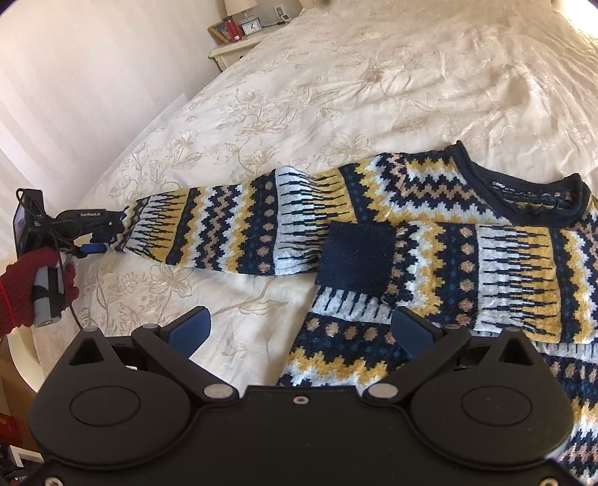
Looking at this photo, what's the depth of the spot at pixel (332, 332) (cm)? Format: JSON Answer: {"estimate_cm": 21.7}
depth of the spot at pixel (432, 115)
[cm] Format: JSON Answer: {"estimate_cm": 33.0}
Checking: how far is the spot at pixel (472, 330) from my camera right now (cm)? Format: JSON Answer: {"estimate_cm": 18.2}
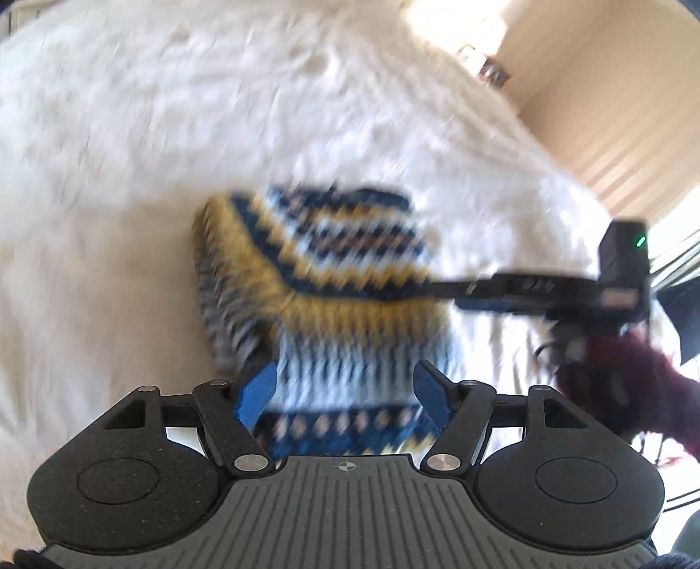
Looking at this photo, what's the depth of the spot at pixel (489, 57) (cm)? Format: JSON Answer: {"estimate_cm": 139.8}
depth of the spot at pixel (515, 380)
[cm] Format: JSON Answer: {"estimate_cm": 33.8}
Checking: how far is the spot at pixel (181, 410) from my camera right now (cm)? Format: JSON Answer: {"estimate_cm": 8.3}
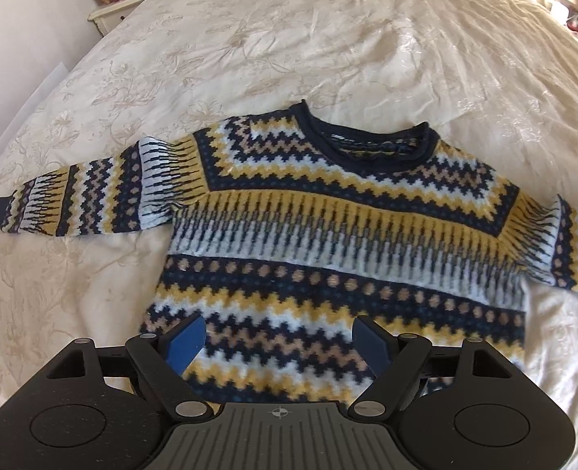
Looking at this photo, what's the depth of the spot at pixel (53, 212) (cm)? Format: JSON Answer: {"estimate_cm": 33.7}
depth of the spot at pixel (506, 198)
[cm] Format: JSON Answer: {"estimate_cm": 30.4}
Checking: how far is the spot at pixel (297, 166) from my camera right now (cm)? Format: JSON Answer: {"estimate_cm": 34.2}
